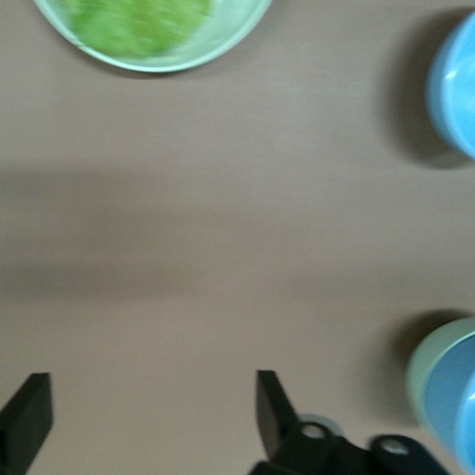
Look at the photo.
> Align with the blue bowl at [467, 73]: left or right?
right
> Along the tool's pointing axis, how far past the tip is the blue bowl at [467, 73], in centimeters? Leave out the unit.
17.7
